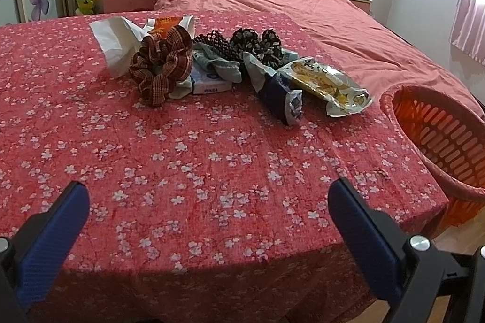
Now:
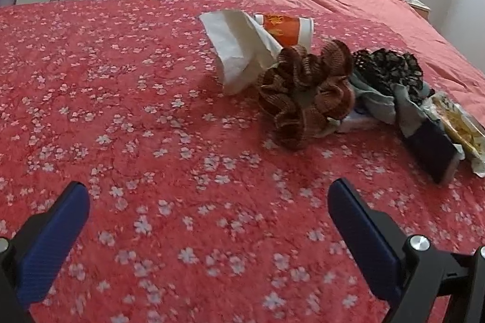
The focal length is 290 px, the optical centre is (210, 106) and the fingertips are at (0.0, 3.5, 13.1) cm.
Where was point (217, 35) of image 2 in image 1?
[103, 36]
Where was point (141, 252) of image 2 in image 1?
[43, 169]
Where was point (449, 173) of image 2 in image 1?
[287, 114]
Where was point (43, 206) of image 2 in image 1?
out of view
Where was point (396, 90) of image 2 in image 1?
[244, 57]
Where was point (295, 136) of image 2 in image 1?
[149, 96]
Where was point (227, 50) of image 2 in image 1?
[109, 45]
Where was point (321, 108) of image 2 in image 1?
[165, 73]
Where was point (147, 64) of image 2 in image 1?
[66, 64]
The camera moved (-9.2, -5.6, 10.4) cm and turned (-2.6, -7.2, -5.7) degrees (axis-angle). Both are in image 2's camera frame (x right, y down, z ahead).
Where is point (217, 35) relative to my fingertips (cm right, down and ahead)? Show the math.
Same point in image 1: (103, 36)
Lens distortion: too large to triangulate
Depth ~ 25.6 cm
Right of the camera = (x - centre x) * depth / focal length = (217 - 210) * 25.6 / 290 = 0.6 cm
Down from the camera = (y - centre y) * depth / focal length = (35 - 106) * 25.6 / 290 = -6.3 cm
Offset = (right, down, depth) - fingertips = (0.6, -6.3, 25.6) - (0.0, 3.5, 13.1) = (0.6, -9.8, 12.5) cm
Between the fingers? no
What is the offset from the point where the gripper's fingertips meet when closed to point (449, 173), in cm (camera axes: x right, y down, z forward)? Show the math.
Same point in image 1: (287, 114)
Lens distortion: too large to triangulate
Depth ~ 18.8 cm
Right of the camera ~ 21.4 cm
Down from the camera ~ 6.0 cm
Offset = (right, down, depth) - fingertips = (21.4, 6.0, 18.8) - (0.0, 3.5, 13.1) = (21.4, 2.5, 5.7) cm
Between the fingers? no
